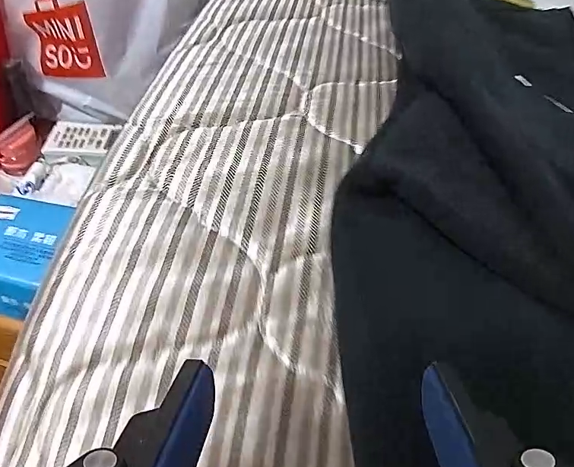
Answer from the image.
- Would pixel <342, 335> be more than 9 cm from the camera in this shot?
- Yes
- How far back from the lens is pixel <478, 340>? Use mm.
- Around 188 mm.
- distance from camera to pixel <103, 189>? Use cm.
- Its depth is about 23.0 cm.
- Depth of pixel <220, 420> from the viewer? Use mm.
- I'd estimate 163 mm.
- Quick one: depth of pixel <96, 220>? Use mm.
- Maybe 215 mm.
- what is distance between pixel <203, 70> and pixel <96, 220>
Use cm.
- approx 14.5 cm
